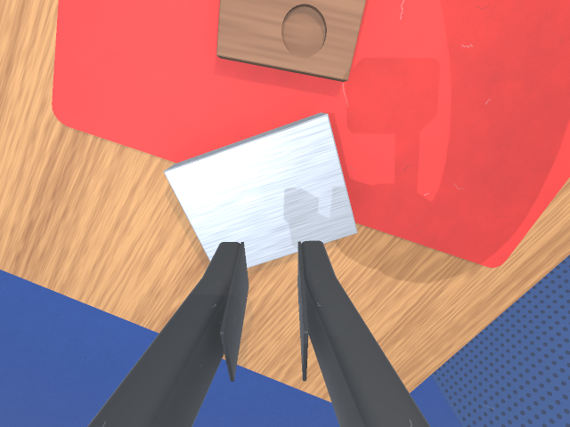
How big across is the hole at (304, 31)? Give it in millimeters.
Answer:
25
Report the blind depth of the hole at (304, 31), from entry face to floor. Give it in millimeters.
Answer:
4
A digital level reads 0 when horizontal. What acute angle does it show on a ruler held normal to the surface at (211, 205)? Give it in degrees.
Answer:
90
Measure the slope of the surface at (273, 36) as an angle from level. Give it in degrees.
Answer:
0
